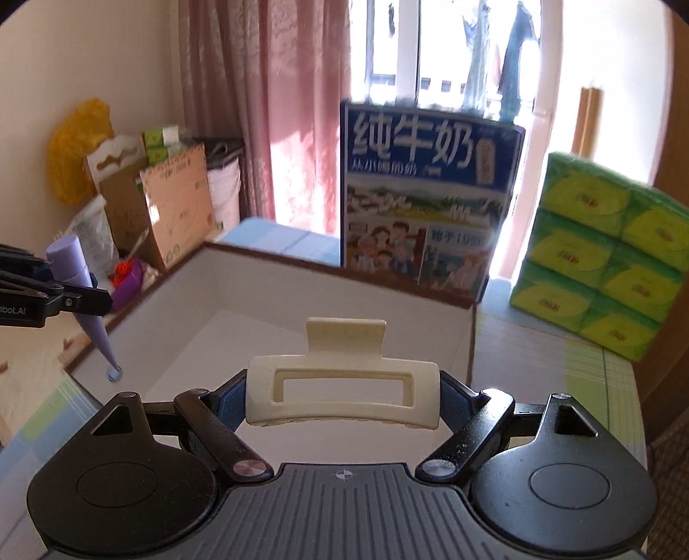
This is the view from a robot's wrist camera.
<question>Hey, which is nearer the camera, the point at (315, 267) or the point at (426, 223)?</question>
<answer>The point at (315, 267).</answer>
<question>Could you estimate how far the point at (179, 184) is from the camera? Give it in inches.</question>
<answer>About 42.2 inches.</answer>
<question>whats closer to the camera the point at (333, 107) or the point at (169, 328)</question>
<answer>The point at (169, 328).</answer>
